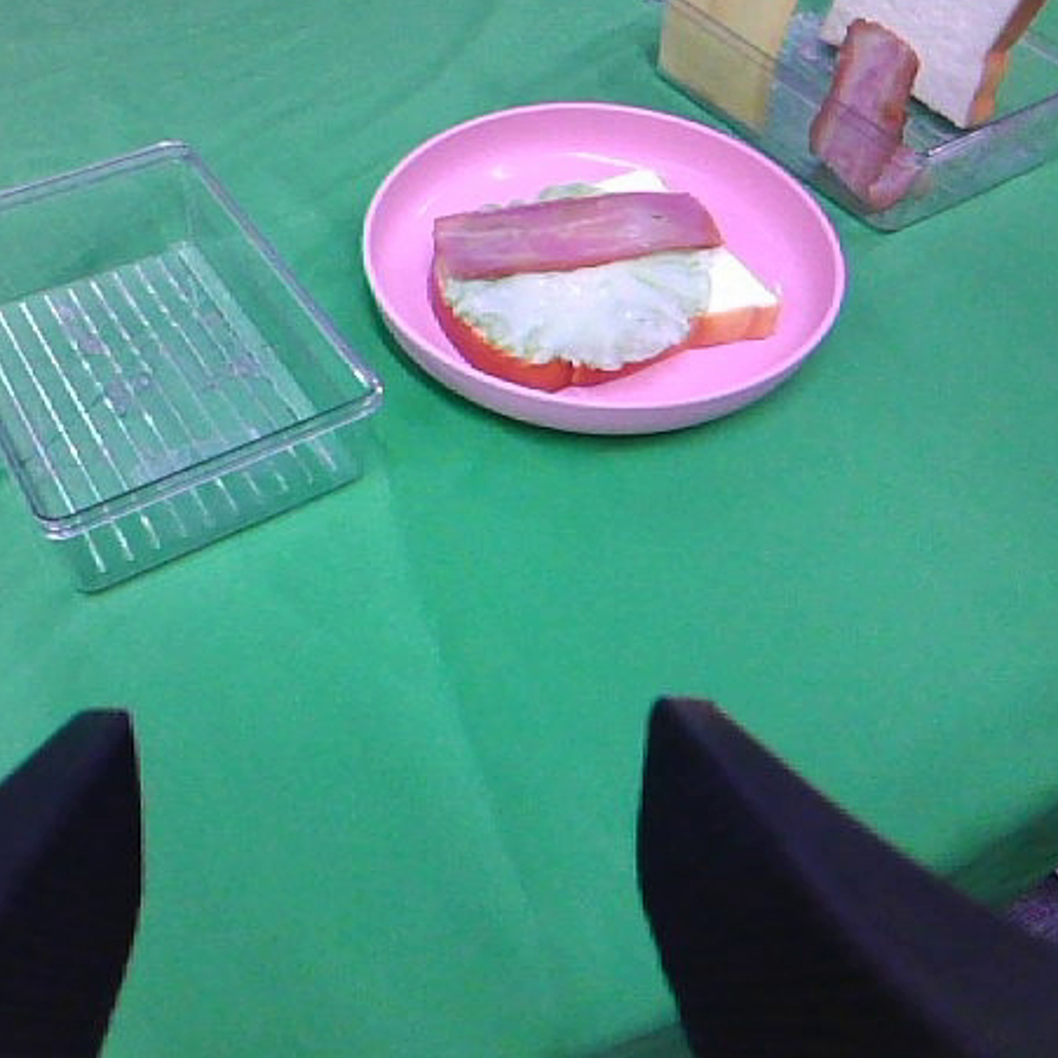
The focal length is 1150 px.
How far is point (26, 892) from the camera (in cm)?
8.6
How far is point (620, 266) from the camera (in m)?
0.51
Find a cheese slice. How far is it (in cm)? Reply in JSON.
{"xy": [721, 52], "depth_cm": 60.7}
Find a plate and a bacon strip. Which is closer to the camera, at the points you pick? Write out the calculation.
Plate: at (496, 158), depth ≈ 57.5 cm
Bacon strip: at (568, 233), depth ≈ 51.7 cm
Compare the depths: 51.7 < 57.5
Closer to the camera: bacon strip
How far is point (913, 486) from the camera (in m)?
0.46
